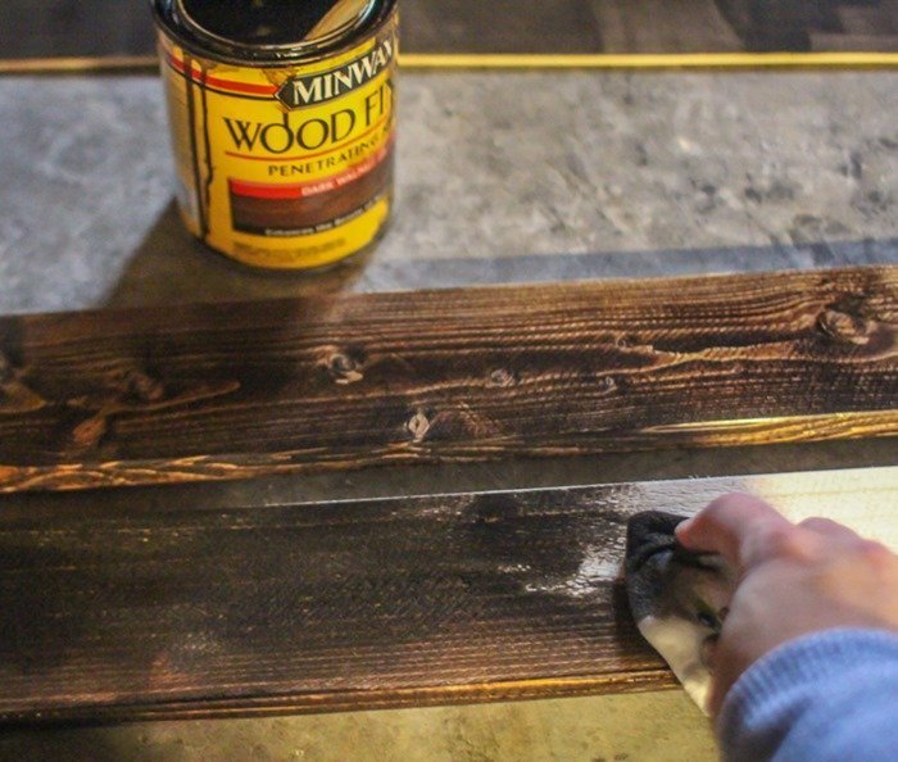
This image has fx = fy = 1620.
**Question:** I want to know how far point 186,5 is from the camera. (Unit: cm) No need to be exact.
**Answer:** 55

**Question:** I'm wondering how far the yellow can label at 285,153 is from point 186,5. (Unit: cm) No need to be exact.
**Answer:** 6

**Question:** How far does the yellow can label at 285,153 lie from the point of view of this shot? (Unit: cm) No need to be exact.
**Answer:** 57

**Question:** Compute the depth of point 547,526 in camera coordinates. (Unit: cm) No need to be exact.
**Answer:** 54

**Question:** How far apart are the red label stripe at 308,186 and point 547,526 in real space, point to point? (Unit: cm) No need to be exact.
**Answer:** 15

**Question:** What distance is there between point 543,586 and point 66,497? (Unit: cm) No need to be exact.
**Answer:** 17

